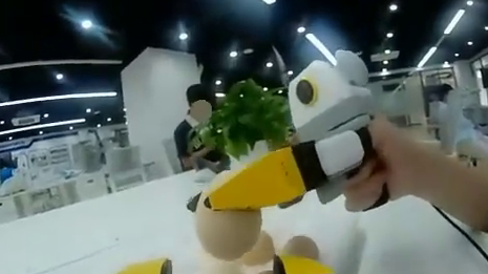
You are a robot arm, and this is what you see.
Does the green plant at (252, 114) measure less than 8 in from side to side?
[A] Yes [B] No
[B]
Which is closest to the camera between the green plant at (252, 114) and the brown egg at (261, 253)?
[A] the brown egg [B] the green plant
[A]
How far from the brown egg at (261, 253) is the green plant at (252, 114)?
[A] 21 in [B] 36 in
[A]
